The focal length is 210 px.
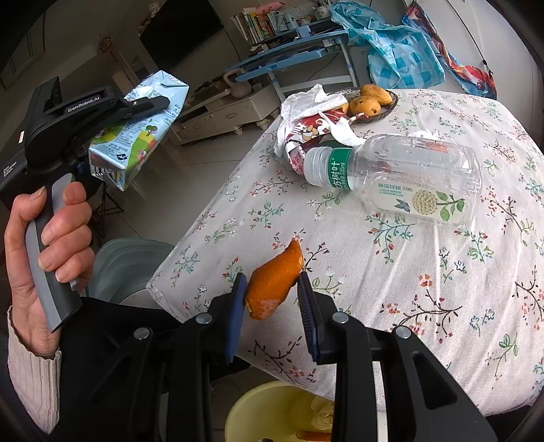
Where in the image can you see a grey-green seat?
[129,265]

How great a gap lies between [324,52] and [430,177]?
104.0cm

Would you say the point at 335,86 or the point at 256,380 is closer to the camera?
the point at 256,380

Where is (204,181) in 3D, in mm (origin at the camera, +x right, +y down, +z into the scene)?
(-487, -344, 1441)

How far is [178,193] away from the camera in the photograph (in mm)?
1528

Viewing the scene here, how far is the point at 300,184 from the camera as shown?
0.771ft

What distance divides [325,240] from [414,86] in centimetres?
108.5

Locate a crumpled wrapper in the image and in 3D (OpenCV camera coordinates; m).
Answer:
(312,126), at (0.044, -0.109, 0.202)

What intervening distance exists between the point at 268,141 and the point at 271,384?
39.0 cm

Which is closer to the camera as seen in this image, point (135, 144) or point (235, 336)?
point (235, 336)

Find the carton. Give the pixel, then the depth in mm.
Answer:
[135,143], 135 mm

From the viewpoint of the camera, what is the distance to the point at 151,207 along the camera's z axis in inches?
64.71

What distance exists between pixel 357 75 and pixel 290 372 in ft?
4.55

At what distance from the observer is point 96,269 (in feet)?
1.49

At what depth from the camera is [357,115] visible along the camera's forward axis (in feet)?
0.80

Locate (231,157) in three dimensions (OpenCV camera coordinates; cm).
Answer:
(-29.6, -52.3, 146.6)

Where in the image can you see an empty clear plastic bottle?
(408,177)

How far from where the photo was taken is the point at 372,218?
169 mm

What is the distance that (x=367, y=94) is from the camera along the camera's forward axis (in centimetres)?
27.9

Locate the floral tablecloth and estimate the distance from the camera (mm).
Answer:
(391, 289), 124 mm

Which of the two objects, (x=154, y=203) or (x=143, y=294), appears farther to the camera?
(x=154, y=203)

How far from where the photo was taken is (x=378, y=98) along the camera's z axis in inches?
10.65

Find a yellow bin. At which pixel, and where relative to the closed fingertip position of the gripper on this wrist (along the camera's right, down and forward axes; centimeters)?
(268, 408), offset (-0.8, 32.4, 17.4)
